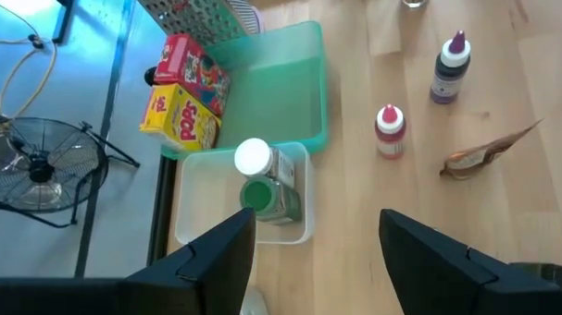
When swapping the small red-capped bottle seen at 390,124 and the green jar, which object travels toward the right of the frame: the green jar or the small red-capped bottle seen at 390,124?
The green jar.
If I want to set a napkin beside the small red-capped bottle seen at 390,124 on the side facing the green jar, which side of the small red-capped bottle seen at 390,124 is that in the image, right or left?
Left.
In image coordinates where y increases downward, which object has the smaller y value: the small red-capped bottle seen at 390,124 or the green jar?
The small red-capped bottle.
